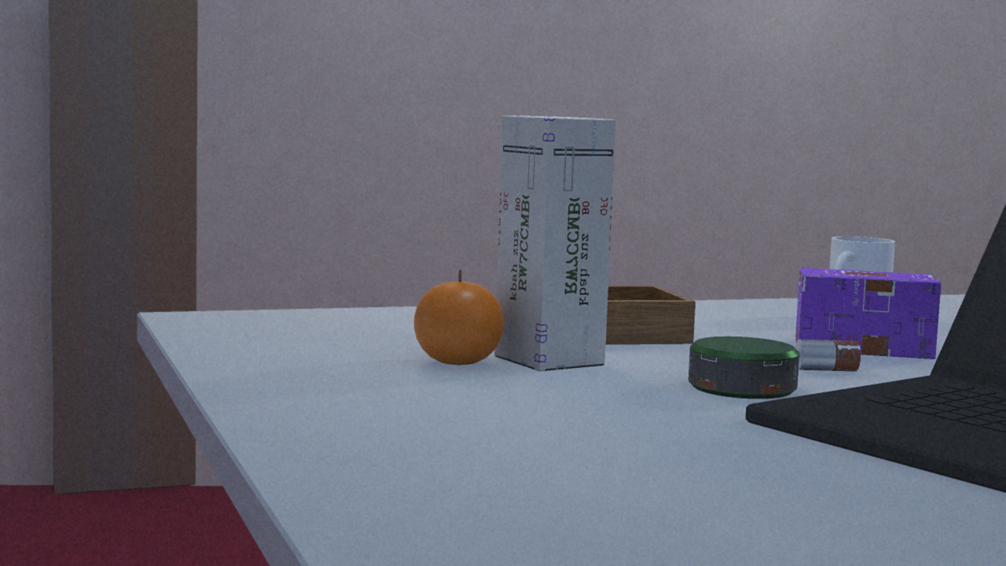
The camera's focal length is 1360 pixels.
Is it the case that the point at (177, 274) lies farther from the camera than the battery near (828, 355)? yes
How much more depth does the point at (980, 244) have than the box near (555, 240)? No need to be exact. approx. 2.7 m
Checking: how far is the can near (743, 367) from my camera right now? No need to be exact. approx. 1.0 m
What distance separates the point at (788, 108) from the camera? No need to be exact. approx. 3.7 m
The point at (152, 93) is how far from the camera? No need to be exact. approx. 3.5 m
